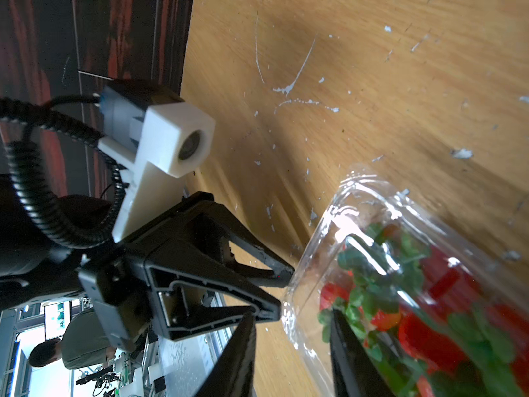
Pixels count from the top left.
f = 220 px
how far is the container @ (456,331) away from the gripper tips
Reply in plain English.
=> Around 68 mm to the container @ (456,331).
